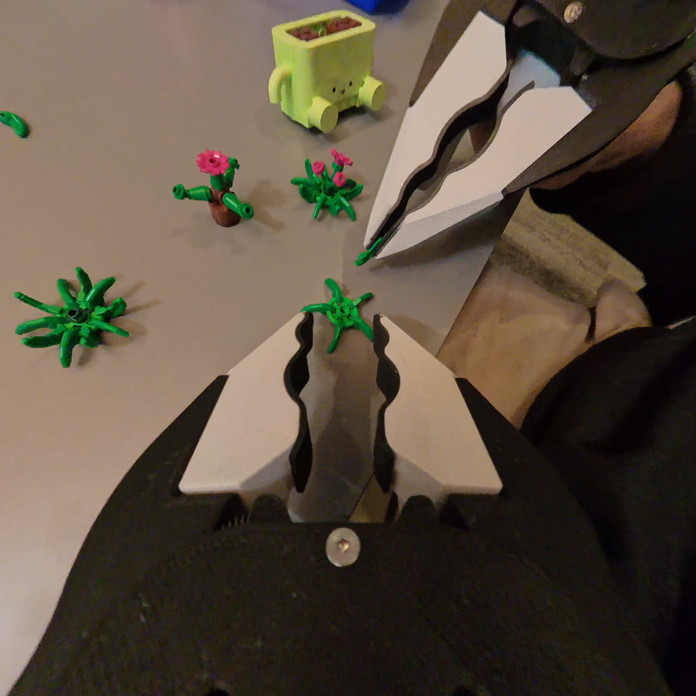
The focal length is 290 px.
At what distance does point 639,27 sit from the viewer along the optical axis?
10.5 cm

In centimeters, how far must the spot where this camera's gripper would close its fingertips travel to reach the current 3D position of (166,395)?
9.5

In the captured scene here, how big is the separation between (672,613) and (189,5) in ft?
1.470

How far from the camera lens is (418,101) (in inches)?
5.23

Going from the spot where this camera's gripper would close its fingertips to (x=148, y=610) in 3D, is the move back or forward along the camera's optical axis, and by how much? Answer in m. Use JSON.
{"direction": "back", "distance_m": 0.110}

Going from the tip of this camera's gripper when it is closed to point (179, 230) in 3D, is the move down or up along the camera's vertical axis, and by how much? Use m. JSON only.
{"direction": "up", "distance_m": 0.053}

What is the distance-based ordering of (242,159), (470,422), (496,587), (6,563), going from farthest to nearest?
(242,159)
(6,563)
(470,422)
(496,587)

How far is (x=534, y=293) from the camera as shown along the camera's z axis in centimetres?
22.5

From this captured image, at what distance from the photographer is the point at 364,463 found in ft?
0.480

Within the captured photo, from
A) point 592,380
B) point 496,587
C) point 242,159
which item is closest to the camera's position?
point 496,587

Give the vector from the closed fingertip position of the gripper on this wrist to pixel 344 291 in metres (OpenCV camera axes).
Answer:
(-0.002, -0.019, 0.022)

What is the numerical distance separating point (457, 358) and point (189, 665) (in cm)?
17.1

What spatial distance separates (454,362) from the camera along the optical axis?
179 millimetres

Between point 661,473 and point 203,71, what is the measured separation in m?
0.350

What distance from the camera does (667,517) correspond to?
4.37 inches

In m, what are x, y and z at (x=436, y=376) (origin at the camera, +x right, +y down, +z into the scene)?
(0.029, 0.009, 0.095)

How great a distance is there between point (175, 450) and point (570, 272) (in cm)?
147.0

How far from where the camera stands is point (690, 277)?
0.230 metres

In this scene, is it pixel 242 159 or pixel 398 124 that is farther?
pixel 398 124

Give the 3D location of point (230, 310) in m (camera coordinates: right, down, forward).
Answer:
(-0.064, -0.020, 0.158)

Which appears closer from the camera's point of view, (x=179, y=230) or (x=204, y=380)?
(x=204, y=380)

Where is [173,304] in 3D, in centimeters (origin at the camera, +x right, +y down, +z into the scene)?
(-9.2, -2.3, 15.3)

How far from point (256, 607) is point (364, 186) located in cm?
22.4

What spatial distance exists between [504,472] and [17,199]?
25.1 cm

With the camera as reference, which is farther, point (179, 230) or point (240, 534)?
point (179, 230)

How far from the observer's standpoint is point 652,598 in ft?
0.344

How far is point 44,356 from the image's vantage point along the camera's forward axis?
134 mm
